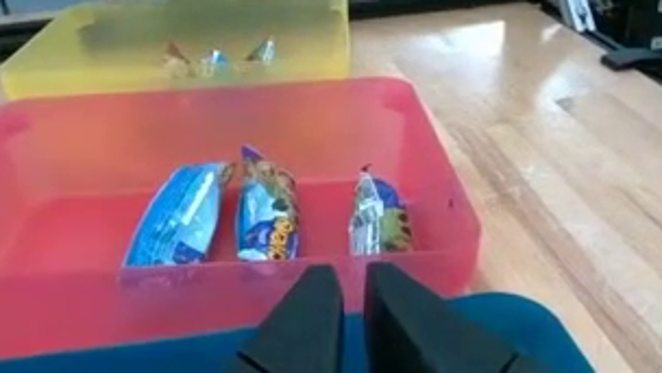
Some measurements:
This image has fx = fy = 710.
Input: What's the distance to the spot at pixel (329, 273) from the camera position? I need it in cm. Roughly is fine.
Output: ~10 cm
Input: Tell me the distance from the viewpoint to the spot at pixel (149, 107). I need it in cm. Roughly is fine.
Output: ~44 cm
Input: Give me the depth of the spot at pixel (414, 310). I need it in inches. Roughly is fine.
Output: ~4 in
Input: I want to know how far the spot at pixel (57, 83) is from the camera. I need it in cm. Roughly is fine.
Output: ~52 cm
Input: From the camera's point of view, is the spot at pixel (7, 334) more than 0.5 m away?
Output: no
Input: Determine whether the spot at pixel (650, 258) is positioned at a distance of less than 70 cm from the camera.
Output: yes
